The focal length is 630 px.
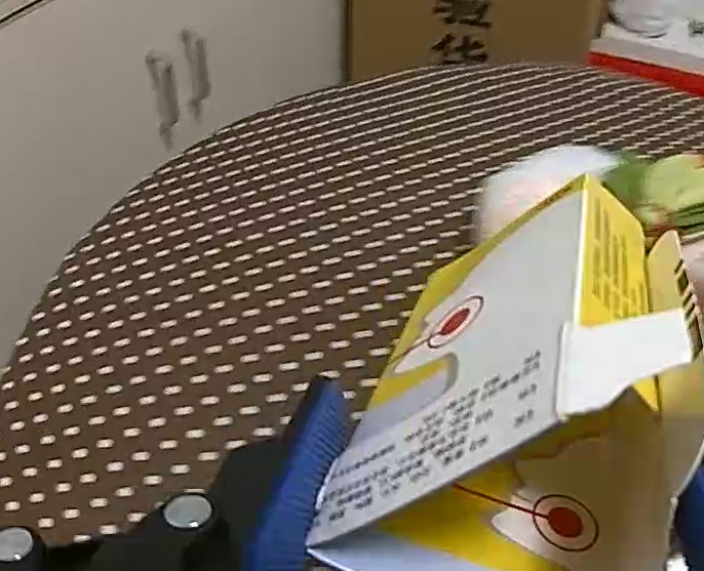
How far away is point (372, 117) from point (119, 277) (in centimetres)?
19.5

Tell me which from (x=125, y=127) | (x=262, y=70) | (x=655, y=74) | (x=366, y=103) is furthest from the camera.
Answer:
(x=655, y=74)

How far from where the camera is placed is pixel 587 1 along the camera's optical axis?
0.938 m

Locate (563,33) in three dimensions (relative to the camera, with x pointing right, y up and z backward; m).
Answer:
(0.356, 0.438, -0.988)

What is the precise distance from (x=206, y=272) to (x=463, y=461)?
0.237 meters

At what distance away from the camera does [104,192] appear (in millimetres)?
667

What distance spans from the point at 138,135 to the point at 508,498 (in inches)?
26.79

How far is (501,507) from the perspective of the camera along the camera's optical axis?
0.106 metres

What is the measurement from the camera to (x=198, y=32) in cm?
73.7

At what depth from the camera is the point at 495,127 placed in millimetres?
389

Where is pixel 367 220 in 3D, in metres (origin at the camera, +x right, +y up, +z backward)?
(0.008, 0.033, -0.323)

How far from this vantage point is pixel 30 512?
20.7 centimetres

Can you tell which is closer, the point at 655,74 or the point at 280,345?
the point at 280,345

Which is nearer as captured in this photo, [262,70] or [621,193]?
[621,193]

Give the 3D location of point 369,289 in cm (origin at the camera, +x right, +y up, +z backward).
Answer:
(0.8, -0.2, -28.8)

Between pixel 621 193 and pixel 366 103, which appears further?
pixel 366 103

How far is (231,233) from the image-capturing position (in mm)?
320

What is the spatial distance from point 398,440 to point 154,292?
22.1 centimetres

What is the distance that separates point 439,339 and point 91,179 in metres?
0.621

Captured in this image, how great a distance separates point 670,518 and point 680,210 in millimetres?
252

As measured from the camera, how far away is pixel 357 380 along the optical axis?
9.88 inches

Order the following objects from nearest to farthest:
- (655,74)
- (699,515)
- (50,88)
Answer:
(699,515)
(50,88)
(655,74)

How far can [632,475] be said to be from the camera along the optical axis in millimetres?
92
